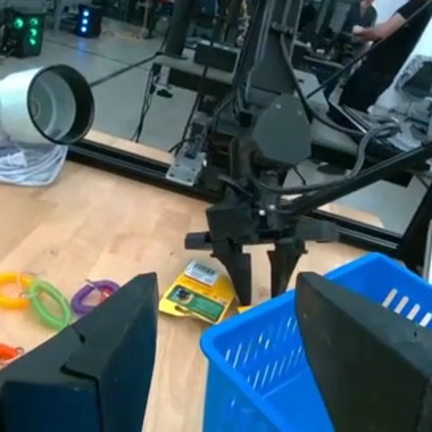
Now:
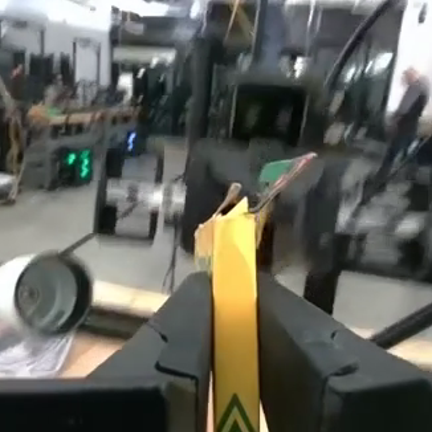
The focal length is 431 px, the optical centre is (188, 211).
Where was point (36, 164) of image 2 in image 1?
out of view
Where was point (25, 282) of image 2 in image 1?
[34, 90]
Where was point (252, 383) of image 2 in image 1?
moved
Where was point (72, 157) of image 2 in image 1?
[19, 22]
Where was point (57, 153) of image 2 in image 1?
[2, 14]
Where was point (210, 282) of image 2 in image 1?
moved
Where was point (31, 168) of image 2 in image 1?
out of view
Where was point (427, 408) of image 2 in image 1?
on the gripper
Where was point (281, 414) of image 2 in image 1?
on the gripper
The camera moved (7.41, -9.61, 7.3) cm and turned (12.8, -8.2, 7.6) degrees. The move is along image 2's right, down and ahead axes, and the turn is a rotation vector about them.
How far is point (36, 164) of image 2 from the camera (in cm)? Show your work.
Match in image 1: out of view, so can't triangulate
Depth ≈ 478.7 cm
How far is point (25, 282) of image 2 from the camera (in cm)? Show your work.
Match in image 1: (34, 90)
Lens distortion: small
Corrected for the turn = (34, 90) rotated by (-12.8, 8.2, -7.6) degrees = (97, 208)
Disparity in y = 208 - 282 = -74 px
Pixels from centre = 208 - 211 = -3 px
Depth = (focal length · move down - pixels from centre · move ahead) / disparity = (431 · (-9.61) - (-3) · 7.3) / (-74) = (-4141.91 - (-21.9)) / (-74) = -4120.01 / (-74) = 55.7 cm
